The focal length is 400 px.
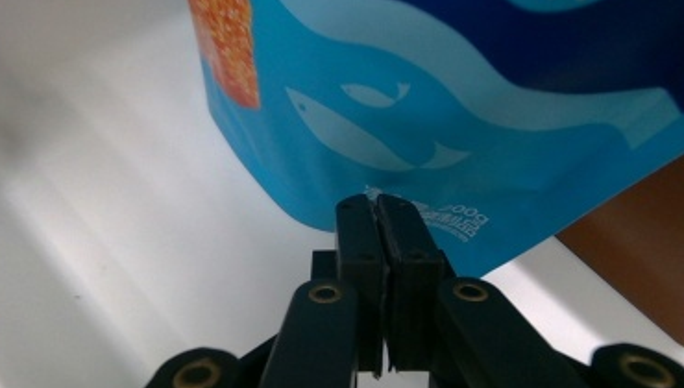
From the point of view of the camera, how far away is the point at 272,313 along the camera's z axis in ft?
0.400

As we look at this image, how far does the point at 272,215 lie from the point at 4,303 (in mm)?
77

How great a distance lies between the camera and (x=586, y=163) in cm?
7.5

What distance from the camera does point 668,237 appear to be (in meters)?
0.117

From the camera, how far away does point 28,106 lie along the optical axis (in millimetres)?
138

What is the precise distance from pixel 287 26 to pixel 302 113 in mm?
21

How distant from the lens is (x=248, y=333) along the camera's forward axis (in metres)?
0.118

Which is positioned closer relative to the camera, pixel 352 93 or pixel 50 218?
pixel 352 93

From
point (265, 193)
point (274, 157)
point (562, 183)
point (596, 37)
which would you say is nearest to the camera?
point (596, 37)

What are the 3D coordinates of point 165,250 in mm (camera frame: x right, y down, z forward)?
(-55, 18, 125)

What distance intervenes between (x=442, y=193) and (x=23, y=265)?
0.384 ft

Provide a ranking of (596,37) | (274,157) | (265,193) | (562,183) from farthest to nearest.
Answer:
(265,193) > (274,157) > (562,183) > (596,37)

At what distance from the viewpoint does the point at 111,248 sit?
4.82 inches

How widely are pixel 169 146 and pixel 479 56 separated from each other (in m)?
0.115

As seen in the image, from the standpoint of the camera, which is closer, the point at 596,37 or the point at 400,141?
the point at 596,37

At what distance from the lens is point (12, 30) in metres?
0.127

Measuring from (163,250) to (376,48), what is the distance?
0.093m

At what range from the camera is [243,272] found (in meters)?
0.126

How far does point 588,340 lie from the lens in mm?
134

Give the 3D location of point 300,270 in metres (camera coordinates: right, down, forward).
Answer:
(-0.014, 0.025, 0.130)

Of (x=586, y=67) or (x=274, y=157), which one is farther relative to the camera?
(x=274, y=157)

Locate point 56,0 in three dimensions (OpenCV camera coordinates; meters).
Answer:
(-0.094, -0.064, 0.132)

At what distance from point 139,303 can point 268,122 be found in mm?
66
